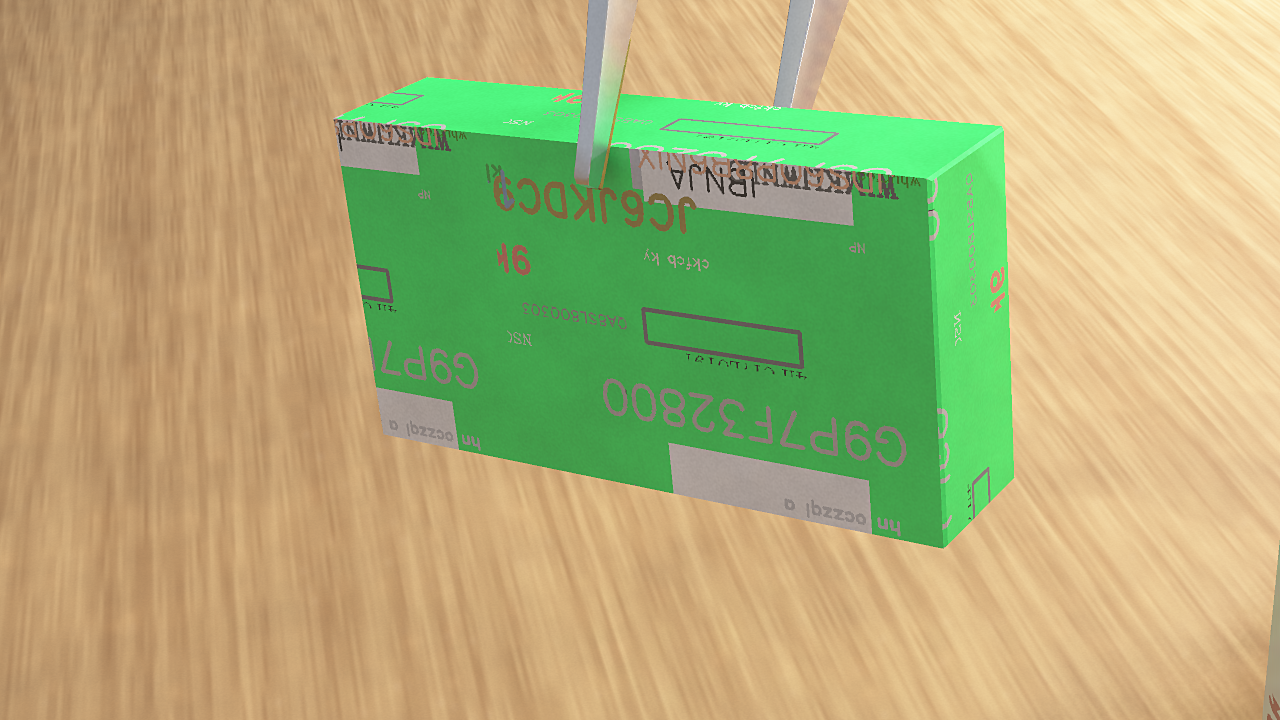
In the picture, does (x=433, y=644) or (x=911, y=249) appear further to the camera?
(x=433, y=644)

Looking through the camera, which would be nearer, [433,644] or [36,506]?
[433,644]

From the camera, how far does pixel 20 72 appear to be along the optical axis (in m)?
1.288

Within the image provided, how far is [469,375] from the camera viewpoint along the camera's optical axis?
21.71 inches

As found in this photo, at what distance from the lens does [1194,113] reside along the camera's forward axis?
3.658 ft

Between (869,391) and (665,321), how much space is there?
56mm

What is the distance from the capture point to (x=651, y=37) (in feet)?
4.159

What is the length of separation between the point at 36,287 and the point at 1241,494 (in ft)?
1.893

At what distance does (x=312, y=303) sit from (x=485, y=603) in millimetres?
267

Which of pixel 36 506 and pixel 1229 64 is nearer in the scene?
pixel 36 506

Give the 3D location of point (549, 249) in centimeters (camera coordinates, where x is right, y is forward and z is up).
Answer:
(-2.2, 52.0, 2.7)

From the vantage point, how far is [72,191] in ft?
3.689

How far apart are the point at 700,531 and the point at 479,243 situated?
294 millimetres

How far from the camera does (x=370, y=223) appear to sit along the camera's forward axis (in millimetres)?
550

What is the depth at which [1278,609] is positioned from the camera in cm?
51.8

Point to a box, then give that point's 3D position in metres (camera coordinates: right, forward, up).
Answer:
(693, 298), at (0.013, 0.500, 0.015)

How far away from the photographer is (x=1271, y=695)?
529mm

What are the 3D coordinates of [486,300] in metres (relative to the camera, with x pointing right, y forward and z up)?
(-0.039, 0.538, 0.015)
